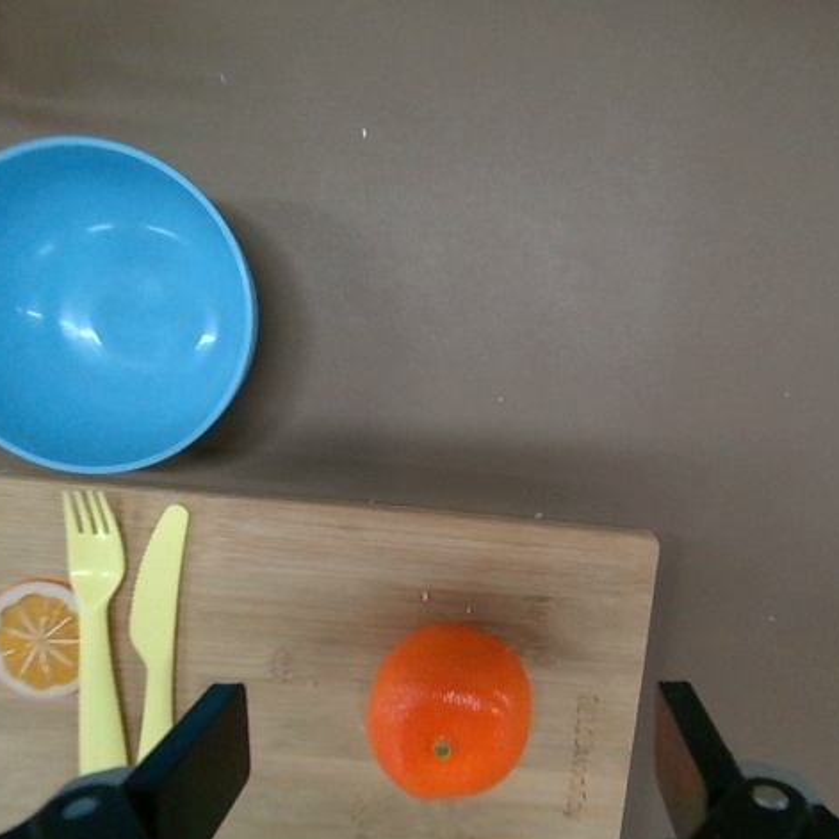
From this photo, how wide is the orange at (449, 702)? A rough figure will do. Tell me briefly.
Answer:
7 centimeters or so.
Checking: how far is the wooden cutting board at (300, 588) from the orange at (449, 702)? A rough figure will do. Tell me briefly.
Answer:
10 centimeters
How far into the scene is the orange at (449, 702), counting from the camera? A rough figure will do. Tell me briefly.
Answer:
Maybe 29 centimeters.
